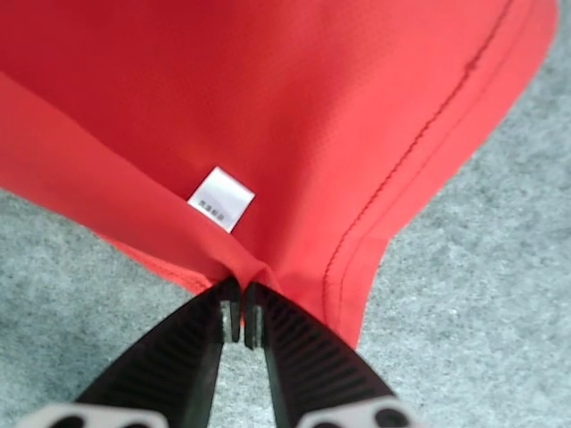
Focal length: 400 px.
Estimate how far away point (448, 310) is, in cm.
15.8
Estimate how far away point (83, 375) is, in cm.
16.8
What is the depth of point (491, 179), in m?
0.14
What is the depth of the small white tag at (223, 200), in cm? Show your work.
True size ≈ 1.7 cm
Endpoints: (201, 184), (242, 214)
Size in pixels = √((242 - 201)² + (214 - 184)²) = 51 px
Distance from the camera = focal length × true size / size in pixels = 400 × 1.7 / 51 = 13.3 cm
